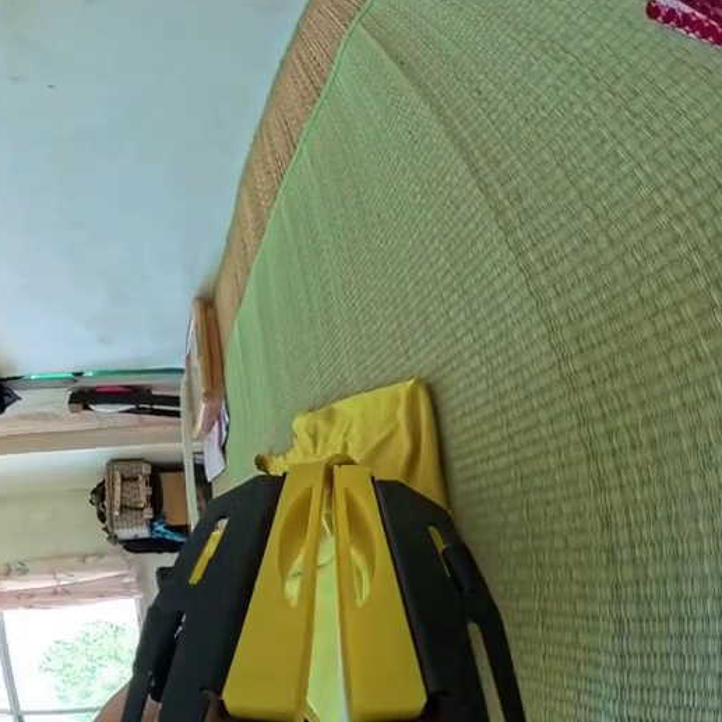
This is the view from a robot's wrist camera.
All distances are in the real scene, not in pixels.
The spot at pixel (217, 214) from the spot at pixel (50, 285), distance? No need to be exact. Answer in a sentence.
The Euclidean distance from the spot at pixel (217, 214) to the spot at pixel (50, 285) measures 624 millimetres.
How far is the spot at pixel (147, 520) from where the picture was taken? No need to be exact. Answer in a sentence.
Measured from the camera, the spot at pixel (147, 520) is 2613 millimetres away.
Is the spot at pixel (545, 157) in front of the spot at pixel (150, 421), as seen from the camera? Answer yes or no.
yes
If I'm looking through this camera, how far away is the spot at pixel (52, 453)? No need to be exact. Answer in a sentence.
The scene depth at the spot at pixel (52, 453) is 2323 millimetres.
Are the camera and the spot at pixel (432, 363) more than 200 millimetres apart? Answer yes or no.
yes
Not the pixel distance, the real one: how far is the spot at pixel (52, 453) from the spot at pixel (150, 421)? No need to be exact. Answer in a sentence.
A string stretched from the spot at pixel (52, 453) to the spot at pixel (150, 421) would measure 873 millimetres.
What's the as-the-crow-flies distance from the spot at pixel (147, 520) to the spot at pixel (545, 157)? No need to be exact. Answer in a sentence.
A straight line from the spot at pixel (147, 520) to the spot at pixel (545, 157) would be 3280 millimetres long.
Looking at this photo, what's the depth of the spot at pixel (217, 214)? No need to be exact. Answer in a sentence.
From the viewpoint of this photo, the spot at pixel (217, 214) is 1076 millimetres away.
